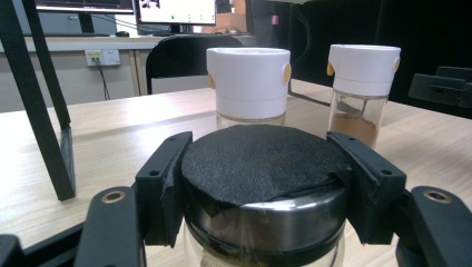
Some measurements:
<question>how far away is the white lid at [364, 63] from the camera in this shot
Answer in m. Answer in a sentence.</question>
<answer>The z-distance from the camera to the white lid at [364, 63] is 0.244 m.</answer>
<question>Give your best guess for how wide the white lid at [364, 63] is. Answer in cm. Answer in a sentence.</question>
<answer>The true width of the white lid at [364, 63] is 4.9 cm.</answer>
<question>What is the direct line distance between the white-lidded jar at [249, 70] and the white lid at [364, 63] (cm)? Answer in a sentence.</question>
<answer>The white-lidded jar at [249, 70] and the white lid at [364, 63] sit about 14.4 cm from each other.</answer>
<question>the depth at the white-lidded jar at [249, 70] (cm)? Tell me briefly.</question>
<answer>The white-lidded jar at [249, 70] sits 17.1 cm from the camera.</answer>
